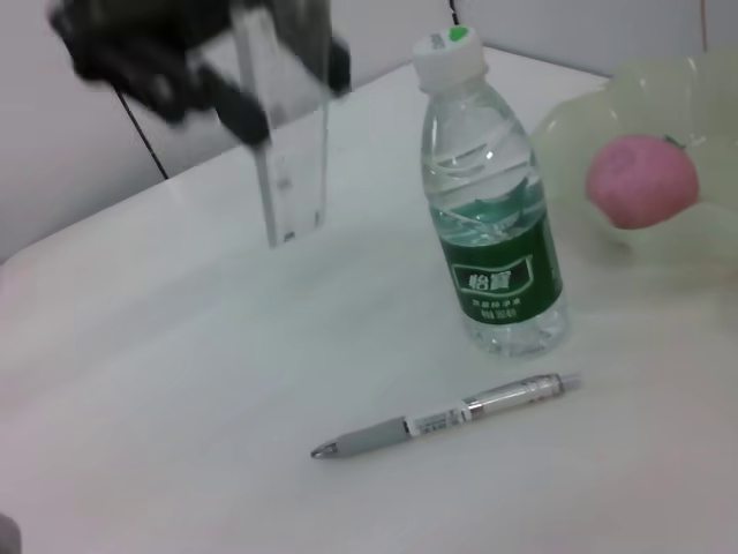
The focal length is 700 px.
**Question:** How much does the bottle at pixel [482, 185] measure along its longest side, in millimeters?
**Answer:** around 181 millimeters

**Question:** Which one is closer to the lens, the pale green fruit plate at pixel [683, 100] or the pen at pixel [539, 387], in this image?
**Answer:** the pen

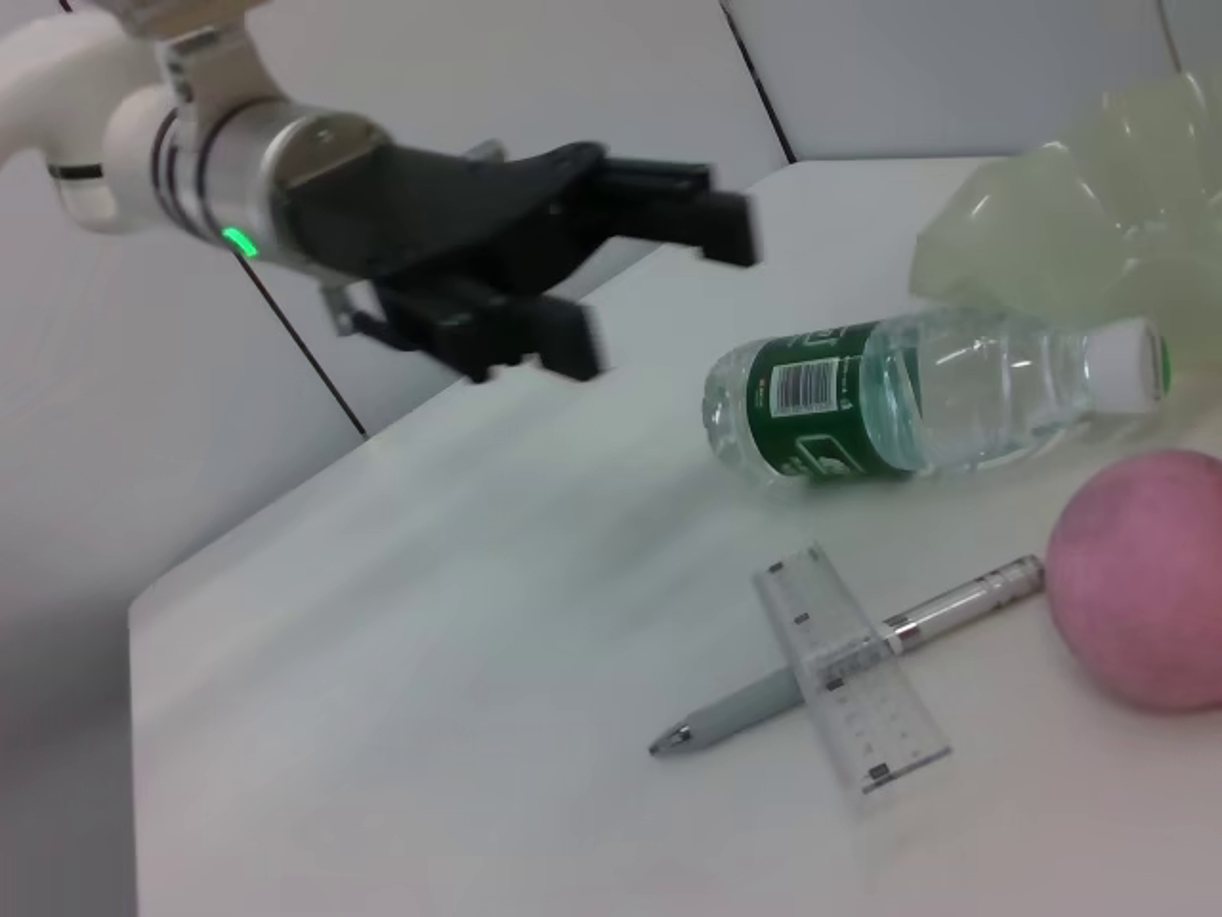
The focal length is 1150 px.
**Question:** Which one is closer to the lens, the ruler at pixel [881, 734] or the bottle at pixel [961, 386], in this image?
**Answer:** the ruler

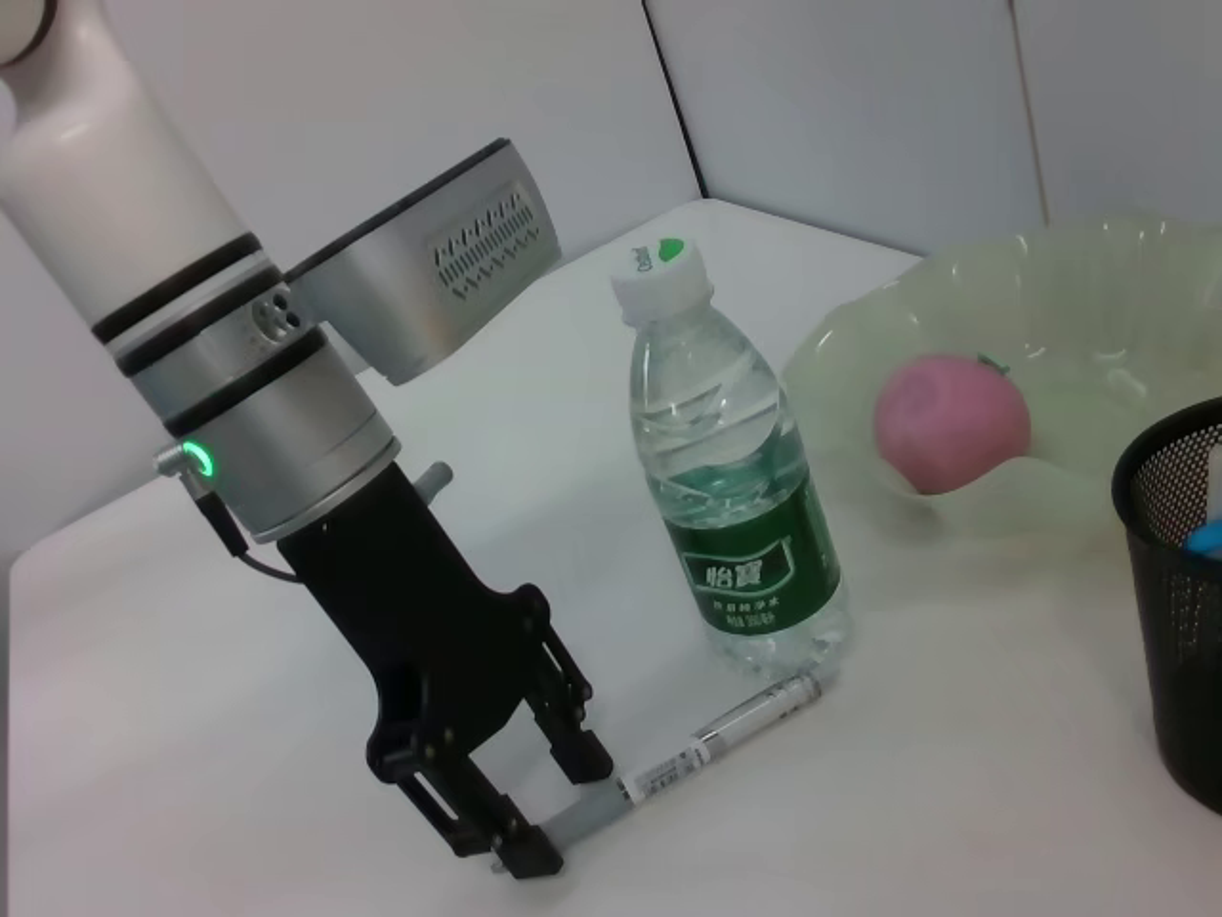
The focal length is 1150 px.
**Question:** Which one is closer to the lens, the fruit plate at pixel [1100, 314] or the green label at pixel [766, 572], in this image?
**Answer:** the green label

